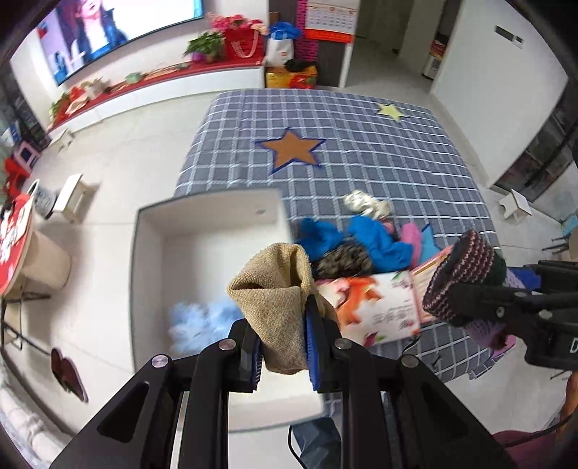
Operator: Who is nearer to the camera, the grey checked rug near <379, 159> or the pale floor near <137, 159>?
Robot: The grey checked rug.
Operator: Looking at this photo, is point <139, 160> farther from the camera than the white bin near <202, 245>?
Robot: Yes.
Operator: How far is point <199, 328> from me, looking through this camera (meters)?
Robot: 0.242 m.
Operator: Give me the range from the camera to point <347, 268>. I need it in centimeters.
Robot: 24.9 cm.
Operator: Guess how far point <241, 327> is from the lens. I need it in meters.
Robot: 0.090 m.
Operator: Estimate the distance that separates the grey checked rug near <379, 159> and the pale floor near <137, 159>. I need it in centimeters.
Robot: 143.3 cm.
